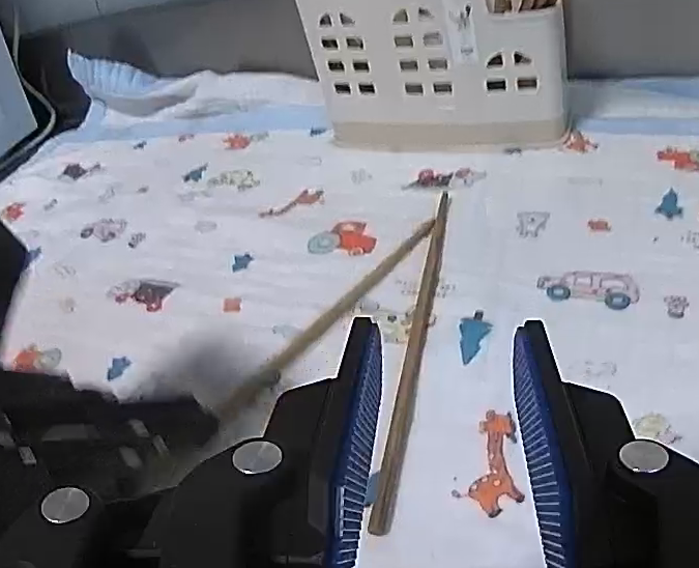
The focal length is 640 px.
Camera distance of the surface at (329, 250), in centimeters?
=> Depth: 41.0 cm.
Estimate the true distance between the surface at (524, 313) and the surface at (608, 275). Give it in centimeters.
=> Close to 5.4 cm.
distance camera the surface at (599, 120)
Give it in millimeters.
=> About 458 mm.
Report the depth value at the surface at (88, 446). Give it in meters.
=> It's roughly 0.240 m from the lens.
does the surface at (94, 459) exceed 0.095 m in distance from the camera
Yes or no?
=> yes
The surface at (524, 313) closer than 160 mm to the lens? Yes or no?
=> no
